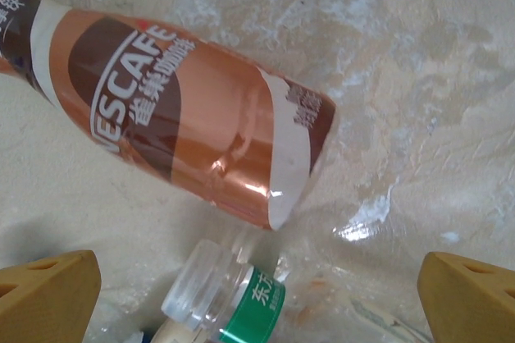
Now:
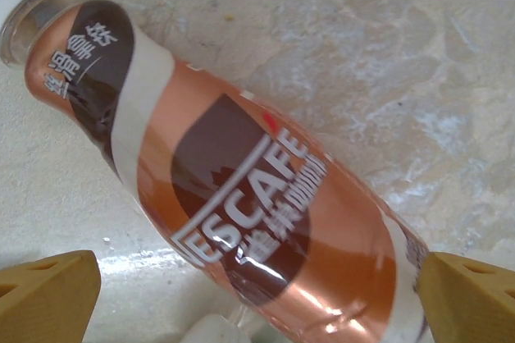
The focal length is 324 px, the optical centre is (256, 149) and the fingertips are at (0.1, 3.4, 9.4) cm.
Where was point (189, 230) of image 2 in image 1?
[94, 117]
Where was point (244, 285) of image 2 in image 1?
[149, 152]
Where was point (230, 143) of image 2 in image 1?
[107, 42]
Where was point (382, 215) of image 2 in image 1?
[262, 73]
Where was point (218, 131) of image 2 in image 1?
[98, 38]
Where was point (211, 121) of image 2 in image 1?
[93, 33]
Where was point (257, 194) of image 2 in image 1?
[129, 70]
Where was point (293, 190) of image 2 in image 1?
[161, 62]
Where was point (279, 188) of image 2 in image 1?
[146, 62]
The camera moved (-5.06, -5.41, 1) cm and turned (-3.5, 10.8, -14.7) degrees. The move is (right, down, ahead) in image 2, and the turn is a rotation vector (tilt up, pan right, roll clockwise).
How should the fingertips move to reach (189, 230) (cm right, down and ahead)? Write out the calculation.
In image 1: (94, 117)
Lens distortion: small
Without the rotation = (94, 117) rotated by (3.5, -10.8, 14.7) degrees = (25, 38)
Parallax in y = 38 − 230 = -192 px
Pixels from centre = 38 − 149 = -111 px
Depth = (focal length × move down − pixels from centre × move ahead) / parallax = (324 × (-5.41) − (-111) × 1) / (-192) = (-1752.84 − (-111)) / (-192) = -1641.84 / (-192) = 8.6 cm
Right of the camera = (x − centre x) × depth / focal length = (189 − 256) × 8.6 / 324 = -1.8 cm
Down from the camera = (y − centre y) × depth / focal length = (230 − 149) × 8.6 / 324 = 2.1 cm
From the fingertips = (right, down, depth) − fingertips = (-1.8, 2.1, 8.6) − (0.1, 3.4, 9.4) = (-1.9, -1.3, -0.8) cm
Is that point where the fingertips would close? maybe
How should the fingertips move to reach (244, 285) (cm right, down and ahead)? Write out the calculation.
In image 1: (149, 152)
Lens distortion: small
Without the rotation = (149, 152) rotated by (3.5, -10.8, 14.7) degrees = (82, 94)
Parallax in y = 94 − 285 = -191 px
Pixels from centre = 94 − 149 = -55 px
Depth = (focal length × move down − pixels from centre × move ahead) / parallax = (324 × (-5.41) − (-55) × 1) / (-191) = (-1752.84 − (-55)) / (-191) = -1697.84 / (-191) = 8.9 cm
Right of the camera = (x − centre x) × depth / focal length = (244 − 256) × 8.9 / 324 = -0.3 cm
Down from the camera = (y − centre y) × depth / focal length = (285 − 149) × 8.9 / 324 = 3.7 cm
From the fingertips = (right, down, depth) − fingertips = (-0.3, 3.7, 8.9) − (0.1, 3.4, 9.4) = (-0.4, 0.3, -0.5) cm
Is that point where the fingertips would close? yes
